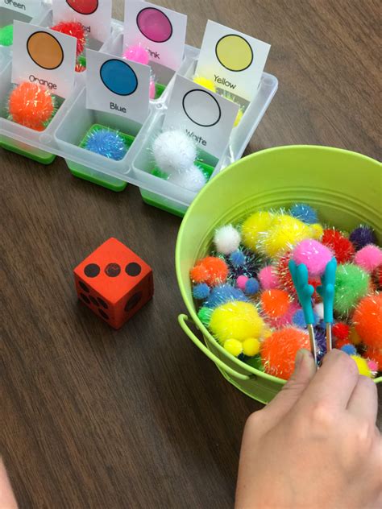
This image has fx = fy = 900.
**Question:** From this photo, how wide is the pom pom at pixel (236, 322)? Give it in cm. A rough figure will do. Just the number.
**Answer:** 4

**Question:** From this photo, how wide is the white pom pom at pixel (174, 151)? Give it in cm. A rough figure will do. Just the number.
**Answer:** 3

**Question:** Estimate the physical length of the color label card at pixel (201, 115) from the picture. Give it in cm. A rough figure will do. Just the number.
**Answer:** 6

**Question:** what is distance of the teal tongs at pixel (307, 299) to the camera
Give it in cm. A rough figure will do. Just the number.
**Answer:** 56

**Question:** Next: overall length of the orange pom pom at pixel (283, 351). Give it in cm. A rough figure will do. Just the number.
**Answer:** 4

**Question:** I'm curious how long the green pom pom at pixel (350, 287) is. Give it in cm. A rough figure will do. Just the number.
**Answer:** 4

